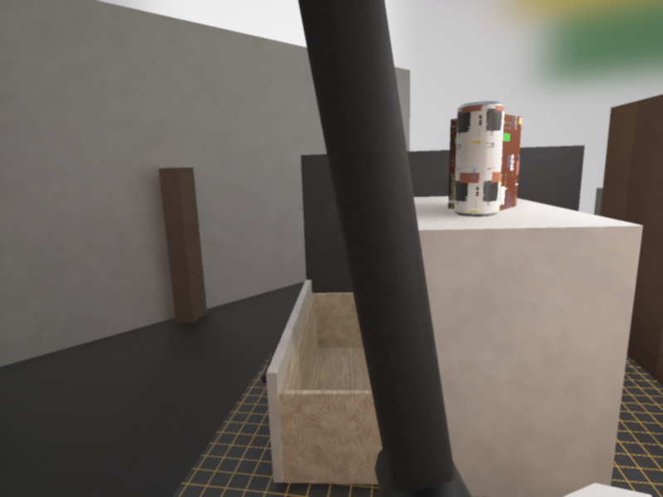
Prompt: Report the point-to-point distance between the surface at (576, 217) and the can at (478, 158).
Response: Roughly 12.9 centimeters.

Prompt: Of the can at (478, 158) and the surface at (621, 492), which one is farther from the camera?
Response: Looks like the can at (478, 158).

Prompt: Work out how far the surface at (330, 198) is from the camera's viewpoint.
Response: About 114.6 centimeters from the camera.

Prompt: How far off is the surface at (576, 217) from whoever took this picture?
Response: Maybe 47.2 centimeters.

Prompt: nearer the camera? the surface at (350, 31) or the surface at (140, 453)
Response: That would be the surface at (350, 31).

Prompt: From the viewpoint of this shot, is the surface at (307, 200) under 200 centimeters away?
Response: Yes.

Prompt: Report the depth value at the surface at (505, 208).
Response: 56.1 centimeters, roughly.

